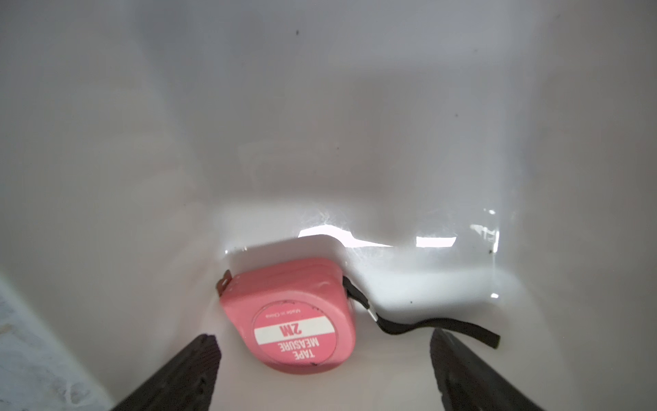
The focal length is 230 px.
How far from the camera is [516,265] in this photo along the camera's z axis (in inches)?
4.12

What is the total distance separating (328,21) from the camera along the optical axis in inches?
3.14

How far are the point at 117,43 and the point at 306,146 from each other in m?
0.08

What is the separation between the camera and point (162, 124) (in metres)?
0.10

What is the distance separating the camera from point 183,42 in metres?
0.09

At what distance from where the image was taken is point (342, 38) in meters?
0.08

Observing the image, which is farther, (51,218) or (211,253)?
(211,253)

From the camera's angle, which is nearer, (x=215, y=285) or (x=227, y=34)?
(x=227, y=34)

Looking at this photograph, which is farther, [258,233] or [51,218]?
[258,233]

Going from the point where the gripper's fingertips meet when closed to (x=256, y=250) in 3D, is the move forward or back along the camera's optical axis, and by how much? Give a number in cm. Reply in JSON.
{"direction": "forward", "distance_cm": 2.5}

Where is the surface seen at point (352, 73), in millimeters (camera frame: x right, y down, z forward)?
(10, -49, 85)

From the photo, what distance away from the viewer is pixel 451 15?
0.07m

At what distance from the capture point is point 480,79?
3.19 inches

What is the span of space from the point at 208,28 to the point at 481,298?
0.538 feet

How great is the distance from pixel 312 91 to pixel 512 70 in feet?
0.23

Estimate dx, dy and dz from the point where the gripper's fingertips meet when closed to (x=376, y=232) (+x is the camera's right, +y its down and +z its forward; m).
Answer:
(0.024, -0.042, 0.014)

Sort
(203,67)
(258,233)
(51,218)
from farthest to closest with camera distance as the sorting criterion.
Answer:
(258,233) → (203,67) → (51,218)

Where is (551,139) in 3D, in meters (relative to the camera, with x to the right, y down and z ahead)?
(0.085, -0.026, 0.087)

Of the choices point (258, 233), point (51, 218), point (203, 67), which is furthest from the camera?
point (258, 233)

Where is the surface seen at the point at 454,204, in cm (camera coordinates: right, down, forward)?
(5.6, -0.4, 10.0)

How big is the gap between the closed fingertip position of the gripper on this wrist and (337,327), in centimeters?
1.3

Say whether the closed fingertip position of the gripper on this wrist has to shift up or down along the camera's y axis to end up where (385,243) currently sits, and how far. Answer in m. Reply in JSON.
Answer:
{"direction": "up", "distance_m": 0.037}

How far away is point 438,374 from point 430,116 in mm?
93

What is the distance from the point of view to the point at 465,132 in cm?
8.8

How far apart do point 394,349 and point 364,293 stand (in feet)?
0.12

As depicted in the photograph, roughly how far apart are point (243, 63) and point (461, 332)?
0.504ft

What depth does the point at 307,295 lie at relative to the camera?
0.10 meters
